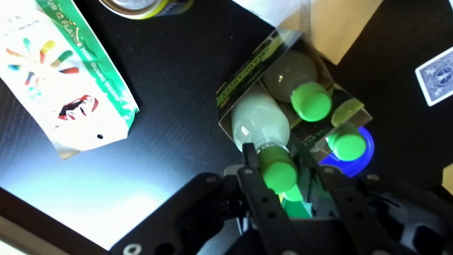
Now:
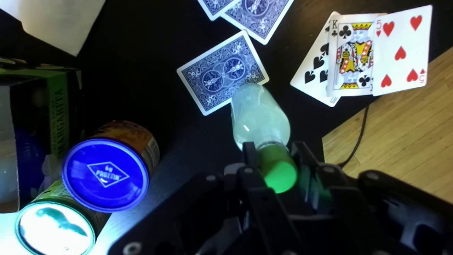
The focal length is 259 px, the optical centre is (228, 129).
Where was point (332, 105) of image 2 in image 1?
out of view
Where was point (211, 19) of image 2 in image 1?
out of view
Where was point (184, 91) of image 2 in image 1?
[417, 88]
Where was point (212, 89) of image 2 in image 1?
[444, 84]
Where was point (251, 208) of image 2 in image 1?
on the gripper
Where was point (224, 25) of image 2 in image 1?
out of view
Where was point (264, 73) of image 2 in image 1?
out of view
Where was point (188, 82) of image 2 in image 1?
[422, 80]
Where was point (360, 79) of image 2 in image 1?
out of view
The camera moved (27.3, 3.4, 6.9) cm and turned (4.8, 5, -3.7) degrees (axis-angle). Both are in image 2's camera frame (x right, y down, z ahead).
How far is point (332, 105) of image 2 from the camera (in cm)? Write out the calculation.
Match in image 1: out of view, so can't triangulate
Estimated depth ≈ 30.9 cm
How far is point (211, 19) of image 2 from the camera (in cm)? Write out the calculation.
Match in image 1: out of view, so can't triangulate
Estimated depth ≈ 27.3 cm
